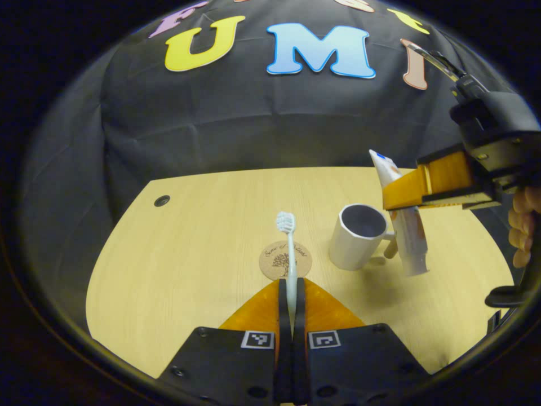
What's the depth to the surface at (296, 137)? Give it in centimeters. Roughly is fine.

54 cm

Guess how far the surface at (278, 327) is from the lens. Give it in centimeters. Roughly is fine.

7 cm

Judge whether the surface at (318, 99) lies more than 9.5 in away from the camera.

yes

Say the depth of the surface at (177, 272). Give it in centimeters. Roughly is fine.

30 cm

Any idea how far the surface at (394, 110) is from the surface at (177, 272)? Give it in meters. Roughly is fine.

0.81 m

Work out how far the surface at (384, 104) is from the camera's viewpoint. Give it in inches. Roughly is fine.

17 in

